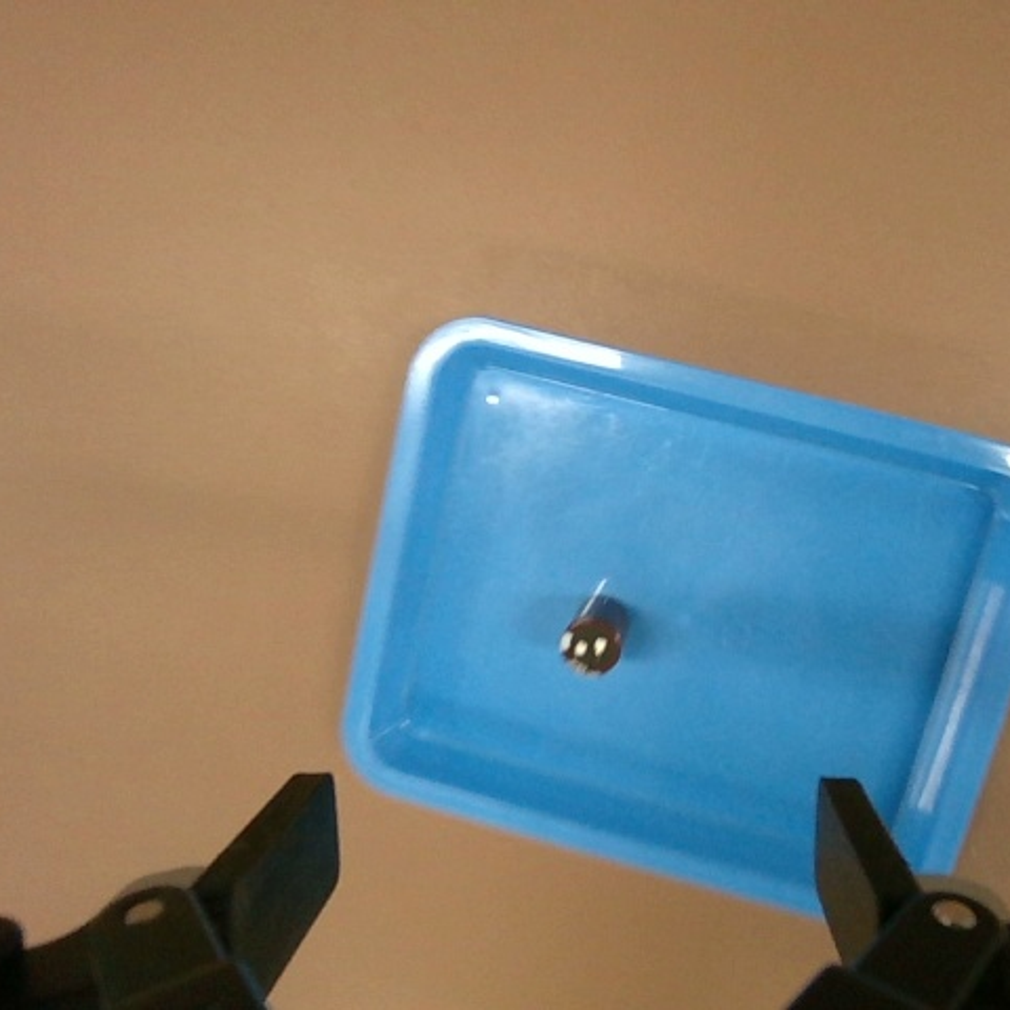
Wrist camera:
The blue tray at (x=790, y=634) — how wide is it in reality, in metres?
0.332 metres
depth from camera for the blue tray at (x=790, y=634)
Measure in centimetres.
44.1 centimetres
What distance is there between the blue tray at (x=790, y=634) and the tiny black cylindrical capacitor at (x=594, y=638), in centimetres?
11.1 centimetres
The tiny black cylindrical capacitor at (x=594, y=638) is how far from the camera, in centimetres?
40.2 centimetres
